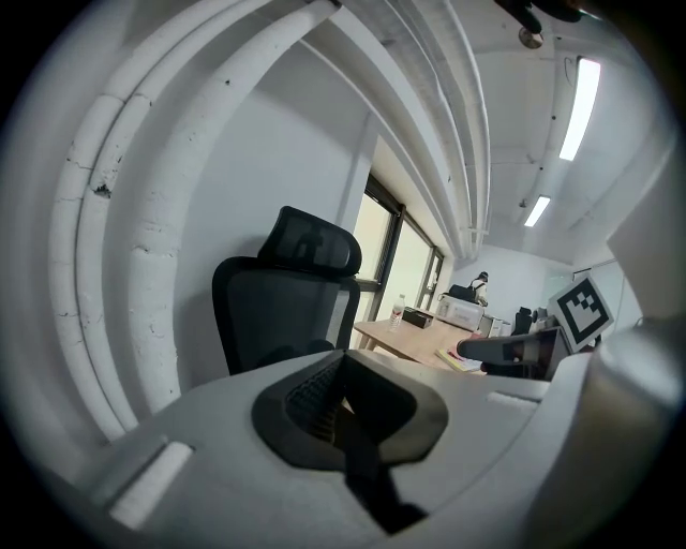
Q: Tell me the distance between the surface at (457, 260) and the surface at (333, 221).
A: 4.76 m.
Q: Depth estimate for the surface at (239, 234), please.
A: 0.44 m.
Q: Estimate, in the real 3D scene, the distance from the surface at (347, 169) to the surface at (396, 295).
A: 1.80 m.
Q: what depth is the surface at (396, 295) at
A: 2.14 m.
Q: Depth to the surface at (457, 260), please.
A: 4.10 m.
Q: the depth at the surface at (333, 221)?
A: 0.70 m.
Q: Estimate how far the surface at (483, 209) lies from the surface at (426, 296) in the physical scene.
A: 2.23 m.
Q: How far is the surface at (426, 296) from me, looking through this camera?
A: 3.26 m.
